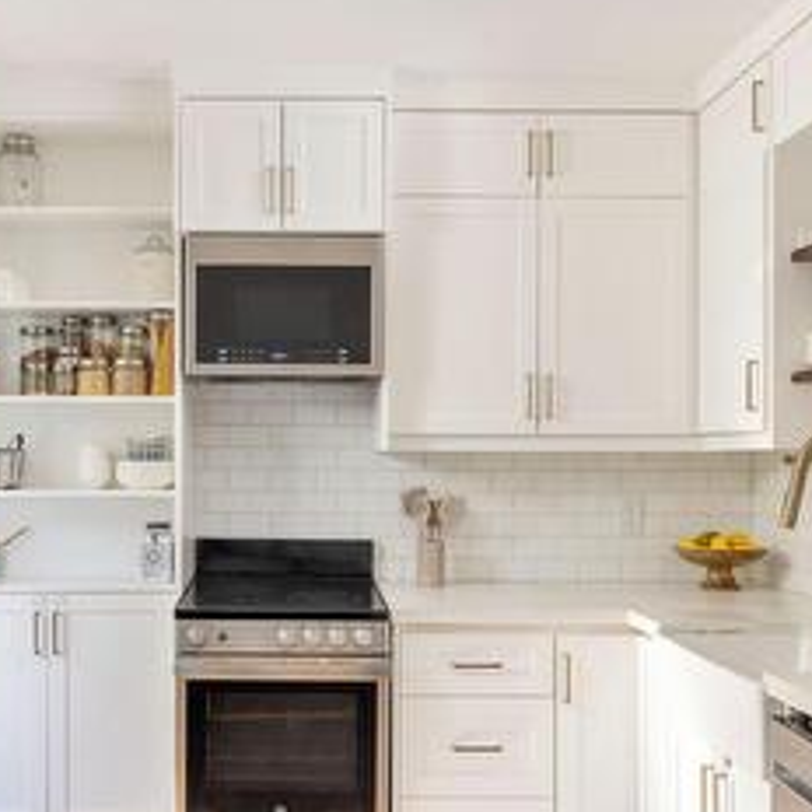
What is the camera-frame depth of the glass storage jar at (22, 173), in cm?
347.1
